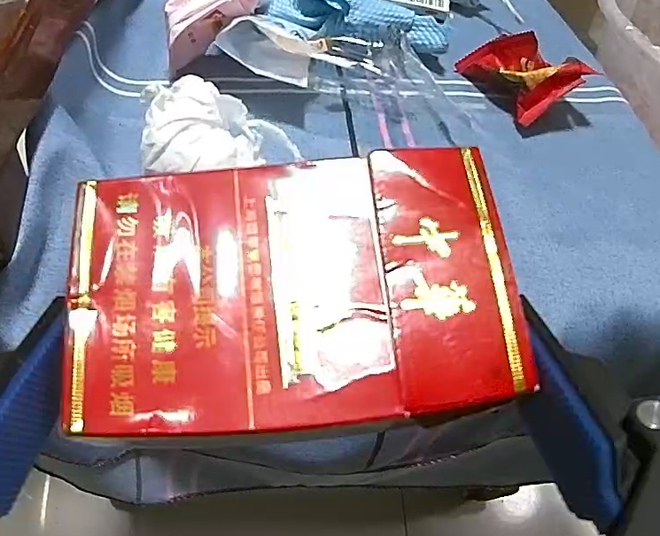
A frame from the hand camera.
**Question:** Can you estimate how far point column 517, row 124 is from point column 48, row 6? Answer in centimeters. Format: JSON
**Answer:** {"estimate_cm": 28.9}

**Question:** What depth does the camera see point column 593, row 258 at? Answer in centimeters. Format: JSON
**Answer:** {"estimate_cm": 27.2}

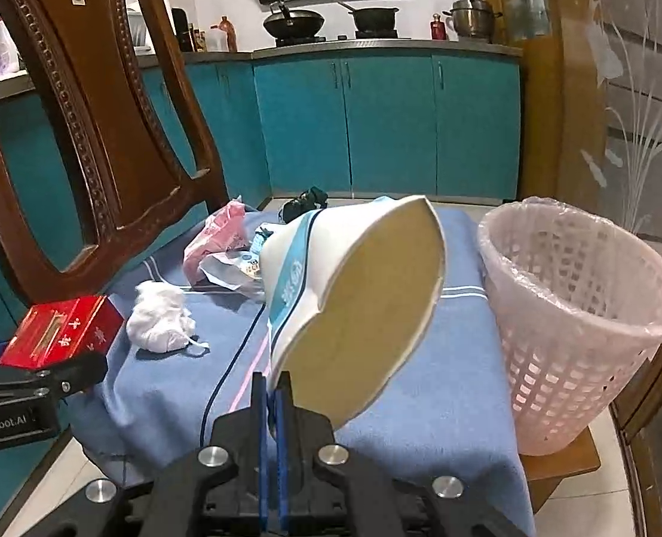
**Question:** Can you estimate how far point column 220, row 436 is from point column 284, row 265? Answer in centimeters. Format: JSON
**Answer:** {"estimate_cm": 6.9}

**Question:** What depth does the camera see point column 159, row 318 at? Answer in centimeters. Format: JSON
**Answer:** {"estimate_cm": 32.7}

